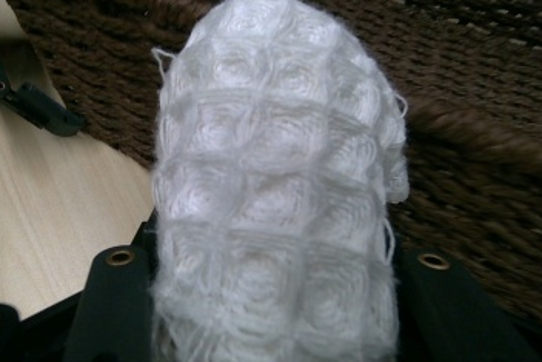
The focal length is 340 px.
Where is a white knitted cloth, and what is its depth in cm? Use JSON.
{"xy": [281, 173], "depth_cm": 6.4}
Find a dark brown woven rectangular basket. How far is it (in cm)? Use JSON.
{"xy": [458, 45], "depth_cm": 27.4}
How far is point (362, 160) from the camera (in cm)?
6.7
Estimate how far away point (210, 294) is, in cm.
6.0
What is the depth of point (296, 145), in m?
0.065
